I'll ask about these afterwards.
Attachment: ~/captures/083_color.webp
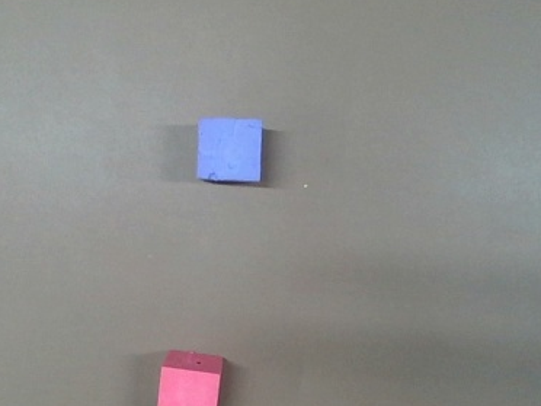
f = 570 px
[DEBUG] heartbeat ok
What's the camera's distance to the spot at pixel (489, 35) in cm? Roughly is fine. ~62 centimeters
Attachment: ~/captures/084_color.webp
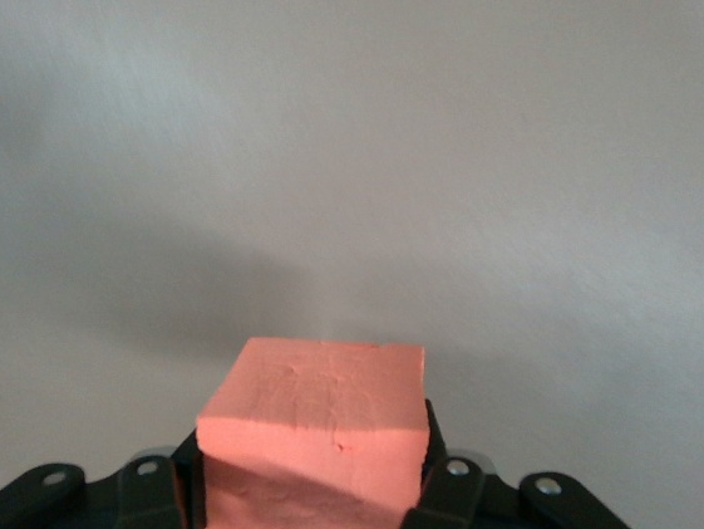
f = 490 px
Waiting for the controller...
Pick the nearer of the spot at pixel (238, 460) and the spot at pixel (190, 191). The spot at pixel (238, 460)
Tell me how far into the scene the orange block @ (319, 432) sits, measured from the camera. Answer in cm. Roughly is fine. ~13 centimeters
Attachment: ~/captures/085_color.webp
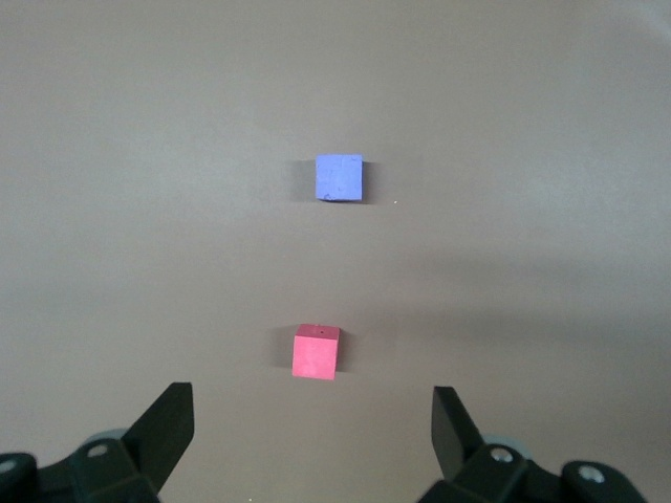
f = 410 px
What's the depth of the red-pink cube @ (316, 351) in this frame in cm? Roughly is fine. ~57 centimeters
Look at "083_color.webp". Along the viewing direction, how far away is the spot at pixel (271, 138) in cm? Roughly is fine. ~61 centimeters
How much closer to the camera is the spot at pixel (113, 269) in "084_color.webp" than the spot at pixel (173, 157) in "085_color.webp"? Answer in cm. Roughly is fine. 32 centimeters
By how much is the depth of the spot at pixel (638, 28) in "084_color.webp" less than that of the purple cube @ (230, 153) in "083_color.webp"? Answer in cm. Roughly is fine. 29 centimeters
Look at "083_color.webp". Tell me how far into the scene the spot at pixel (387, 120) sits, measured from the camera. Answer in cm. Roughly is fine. ~61 centimeters
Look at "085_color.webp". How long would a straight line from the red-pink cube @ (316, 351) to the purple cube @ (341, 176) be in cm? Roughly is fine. ~24 centimeters
